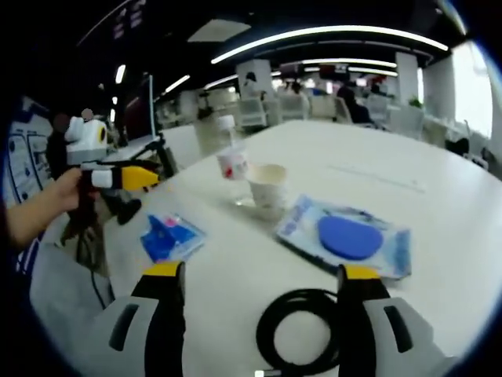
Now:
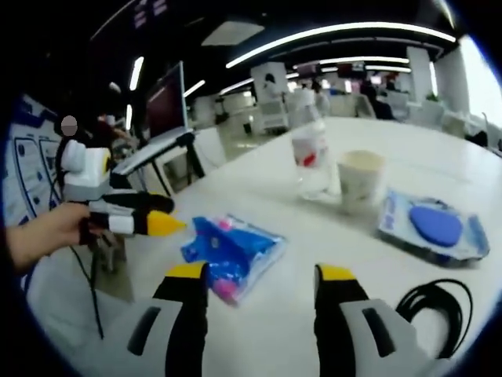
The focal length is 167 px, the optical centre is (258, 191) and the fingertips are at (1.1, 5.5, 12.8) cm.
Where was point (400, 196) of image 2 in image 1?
[315, 205]
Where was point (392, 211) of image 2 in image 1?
[297, 219]
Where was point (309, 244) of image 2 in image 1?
[223, 241]
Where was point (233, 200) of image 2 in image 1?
[182, 202]
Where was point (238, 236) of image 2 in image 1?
[175, 230]
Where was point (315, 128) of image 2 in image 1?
[233, 147]
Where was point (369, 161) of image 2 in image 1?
[273, 176]
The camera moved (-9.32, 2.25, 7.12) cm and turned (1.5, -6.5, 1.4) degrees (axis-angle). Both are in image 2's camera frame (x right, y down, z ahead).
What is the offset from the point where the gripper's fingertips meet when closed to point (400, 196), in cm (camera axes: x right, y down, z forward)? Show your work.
In image 1: (315, 205)
Lens distortion: too large to triangulate
Estimated depth ≈ 19.9 cm
Right of the camera ≈ 23.1 cm
Down from the camera ≈ 0.8 cm
From the fingertips = (right, down, depth) - fingertips = (23.1, 0.8, 19.9) - (1.1, 5.5, 12.8) = (22.0, -4.7, 7.1) cm
Would closing now pinch that exact spot? no
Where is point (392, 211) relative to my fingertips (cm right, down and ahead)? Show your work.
In image 1: (297, 219)
Lens distortion: too large to triangulate
Estimated depth ≈ 17.7 cm
Right of the camera ≈ 18.7 cm
Down from the camera ≈ 2.8 cm
From the fingertips = (right, down, depth) - fingertips = (18.7, 2.8, 17.7) - (1.1, 5.5, 12.8) = (17.6, -2.7, 4.9) cm
Would closing now pinch that exact spot? no
